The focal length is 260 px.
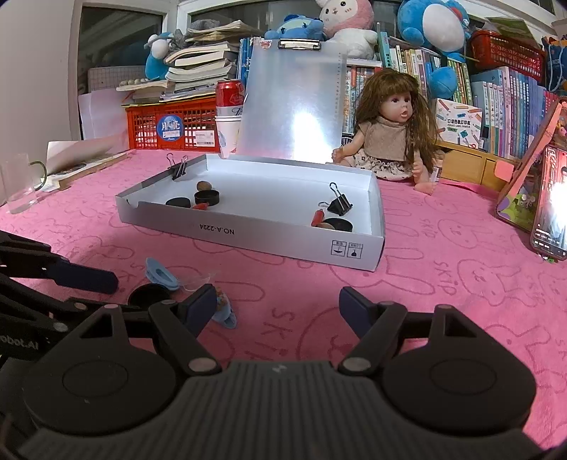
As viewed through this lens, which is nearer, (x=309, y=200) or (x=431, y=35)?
(x=309, y=200)

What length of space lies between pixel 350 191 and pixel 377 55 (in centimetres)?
40.9

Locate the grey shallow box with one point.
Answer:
(248, 232)

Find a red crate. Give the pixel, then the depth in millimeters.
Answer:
[170, 124], 669 millimeters

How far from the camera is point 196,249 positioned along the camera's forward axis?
0.810 ft

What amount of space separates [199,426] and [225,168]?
1.500 ft

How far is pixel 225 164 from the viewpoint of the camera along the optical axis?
463 mm

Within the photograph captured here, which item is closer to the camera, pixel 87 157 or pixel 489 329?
pixel 489 329

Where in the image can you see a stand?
[517, 203]

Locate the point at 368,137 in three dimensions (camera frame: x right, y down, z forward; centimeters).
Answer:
(17.7, -17.8, 49.2)

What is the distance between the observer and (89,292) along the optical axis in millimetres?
179

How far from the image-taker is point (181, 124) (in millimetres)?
657

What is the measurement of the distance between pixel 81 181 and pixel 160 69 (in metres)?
0.423

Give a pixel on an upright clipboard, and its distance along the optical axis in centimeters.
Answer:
(294, 106), 53.6 centimeters

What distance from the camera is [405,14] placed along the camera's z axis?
430 millimetres

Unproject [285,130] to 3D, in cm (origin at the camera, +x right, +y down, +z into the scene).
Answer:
(1.1, -20.4, 54.3)

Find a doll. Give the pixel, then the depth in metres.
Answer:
(392, 142), 0.463 metres

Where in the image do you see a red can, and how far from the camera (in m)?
[229, 94], 0.516 m

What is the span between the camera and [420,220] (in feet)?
1.069

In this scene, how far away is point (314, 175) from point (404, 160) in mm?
192

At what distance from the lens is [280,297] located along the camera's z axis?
0.195 m

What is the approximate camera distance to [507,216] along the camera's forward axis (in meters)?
0.329

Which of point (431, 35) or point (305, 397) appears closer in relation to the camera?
point (305, 397)
